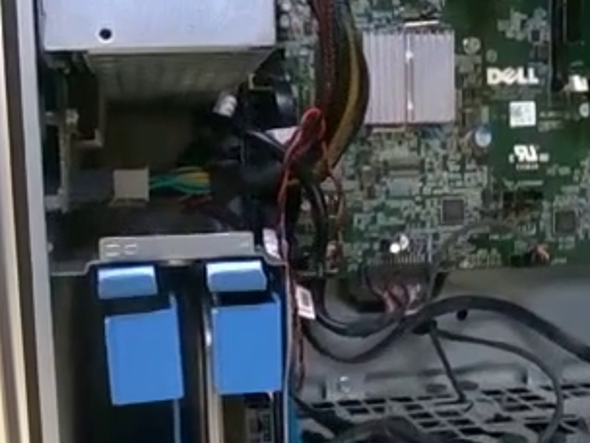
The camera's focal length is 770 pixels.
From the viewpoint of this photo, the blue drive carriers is 8.7 inches away.
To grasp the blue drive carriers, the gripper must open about 0.8 inches.
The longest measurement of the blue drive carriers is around 1.6 inches.
